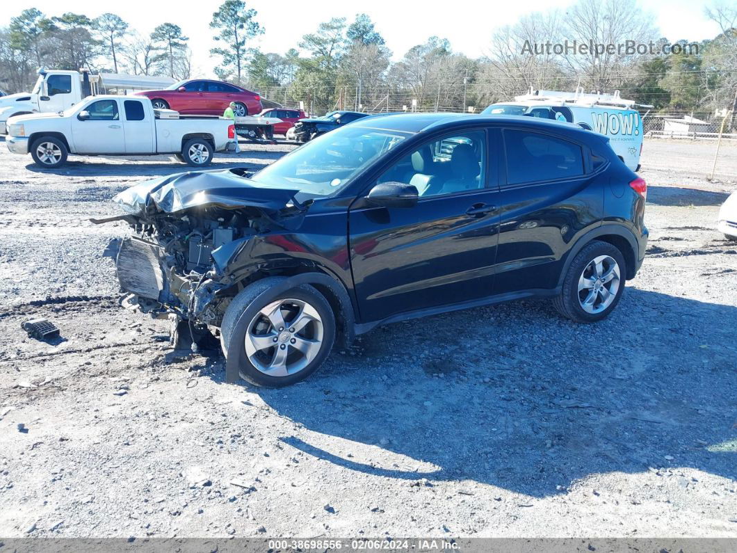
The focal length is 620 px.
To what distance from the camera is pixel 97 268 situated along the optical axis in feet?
22.5

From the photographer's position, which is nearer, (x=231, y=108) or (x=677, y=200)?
(x=677, y=200)

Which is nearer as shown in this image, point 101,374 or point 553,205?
point 101,374

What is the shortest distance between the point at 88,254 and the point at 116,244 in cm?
279

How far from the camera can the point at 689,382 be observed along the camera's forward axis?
4691mm

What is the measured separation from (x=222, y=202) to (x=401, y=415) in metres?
1.81

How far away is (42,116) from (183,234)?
12.8m

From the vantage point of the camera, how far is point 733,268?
26.0 ft

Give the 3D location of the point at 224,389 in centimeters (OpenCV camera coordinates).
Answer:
(-100, 79, 428)

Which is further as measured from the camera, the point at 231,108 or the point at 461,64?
the point at 461,64

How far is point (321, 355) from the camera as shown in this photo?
438cm

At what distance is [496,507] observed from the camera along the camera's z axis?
320cm

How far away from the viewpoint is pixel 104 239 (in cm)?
807

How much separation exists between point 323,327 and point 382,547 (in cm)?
174

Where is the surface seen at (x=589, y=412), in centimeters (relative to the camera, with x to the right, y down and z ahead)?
(150, 92, 418)

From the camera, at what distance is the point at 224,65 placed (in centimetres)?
5706

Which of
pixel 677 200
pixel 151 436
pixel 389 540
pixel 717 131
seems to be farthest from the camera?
pixel 717 131

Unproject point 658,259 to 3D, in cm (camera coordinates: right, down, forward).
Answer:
(390, -22, 827)

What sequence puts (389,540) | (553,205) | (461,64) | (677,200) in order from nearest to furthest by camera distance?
(389,540)
(553,205)
(677,200)
(461,64)

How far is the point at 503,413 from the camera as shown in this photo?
4.12 metres

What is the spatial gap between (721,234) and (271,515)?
31.8 feet

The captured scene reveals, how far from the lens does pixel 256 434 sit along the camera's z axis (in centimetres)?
375

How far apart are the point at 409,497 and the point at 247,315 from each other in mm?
1550
